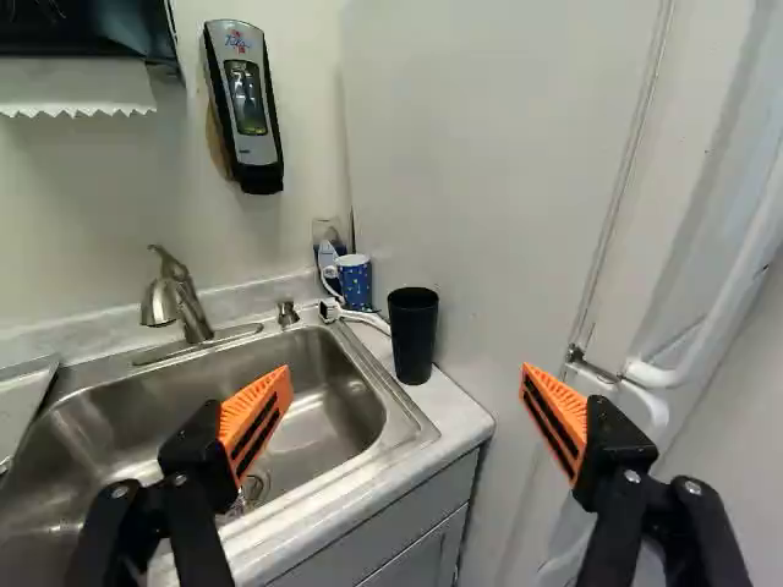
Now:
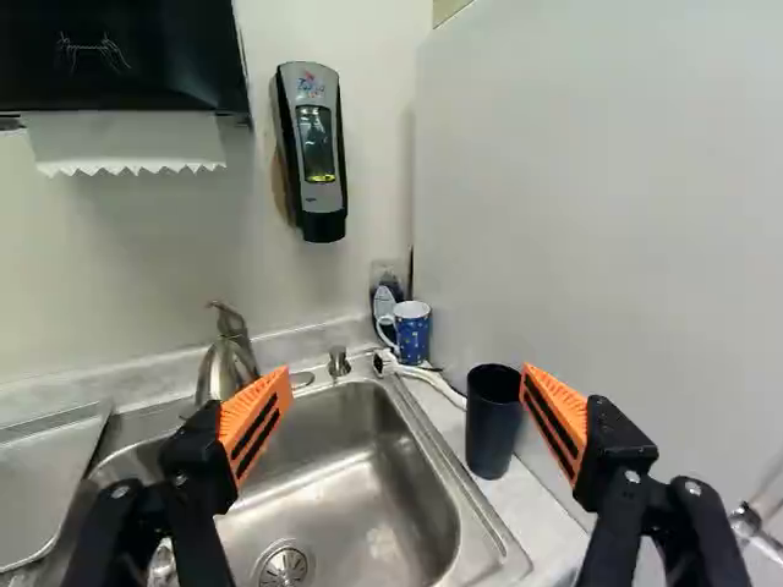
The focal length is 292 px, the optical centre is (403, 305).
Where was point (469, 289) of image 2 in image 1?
[395, 230]
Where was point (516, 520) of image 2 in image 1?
[432, 409]
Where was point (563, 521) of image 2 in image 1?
[469, 406]
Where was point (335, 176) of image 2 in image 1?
[268, 129]
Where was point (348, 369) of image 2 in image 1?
[296, 319]
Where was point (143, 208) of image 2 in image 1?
[79, 161]
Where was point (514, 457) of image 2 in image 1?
[434, 366]
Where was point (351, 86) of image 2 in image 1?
[280, 46]
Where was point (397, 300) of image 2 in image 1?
[339, 253]
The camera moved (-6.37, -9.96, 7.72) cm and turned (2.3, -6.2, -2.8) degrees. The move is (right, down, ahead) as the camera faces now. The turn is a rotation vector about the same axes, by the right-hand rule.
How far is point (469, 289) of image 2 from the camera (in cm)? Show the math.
In image 1: (395, 230)
Lens distortion: small
Corrected for the turn = (395, 230) rotated by (-2.3, 6.2, 2.8) degrees = (430, 243)
Parallax in y = 243 - 289 = -46 px
Pixels from centre = 243 - 305 = -62 px
Depth = (focal length * move down - pixels from centre * move ahead) / parallax = (292 * (-9.96) - (-62) * 7.72) / (-46) = (-2908.32 - (-478.64)) / (-46) = -2429.68 / (-46) = 52.8 cm
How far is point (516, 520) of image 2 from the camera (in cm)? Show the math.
In image 1: (432, 409)
Lens distortion: small
Corrected for the turn = (432, 409) rotated by (-2.3, 6.2, 2.8) degrees = (459, 426)
Parallax in y = 426 - 520 = -94 px
Pixels from centre = 426 - 305 = 121 px
Depth = (focal length * move down - pixels from centre * move ahead) / parallax = (292 * (-9.96) - 121 * 7.72) / (-94) = (-2908.32 - 934.12) / (-94) = -3842.44 / (-94) = 40.9 cm
